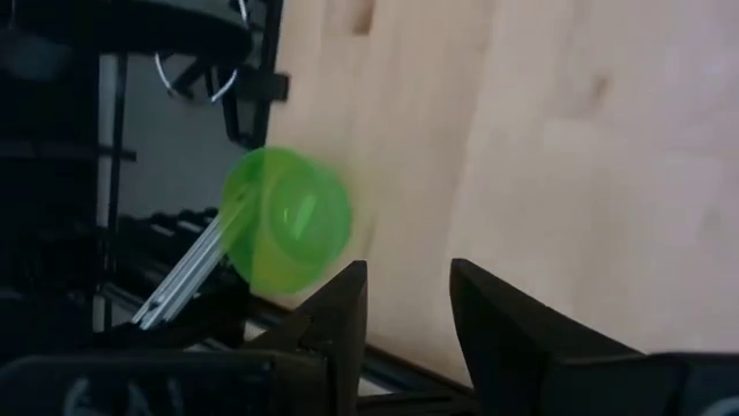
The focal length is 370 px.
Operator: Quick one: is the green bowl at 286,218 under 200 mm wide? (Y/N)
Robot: Y.
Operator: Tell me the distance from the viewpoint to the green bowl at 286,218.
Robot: ~341 mm.
